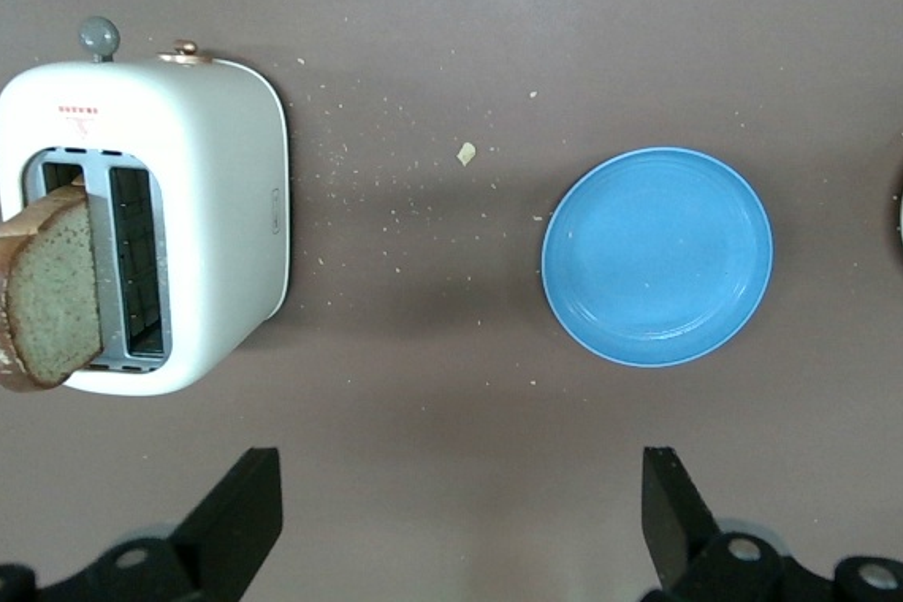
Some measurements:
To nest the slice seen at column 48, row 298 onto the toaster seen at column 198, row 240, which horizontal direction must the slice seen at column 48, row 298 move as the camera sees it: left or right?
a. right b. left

a

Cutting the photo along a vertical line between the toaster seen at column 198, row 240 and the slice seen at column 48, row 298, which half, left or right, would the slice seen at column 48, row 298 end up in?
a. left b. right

a

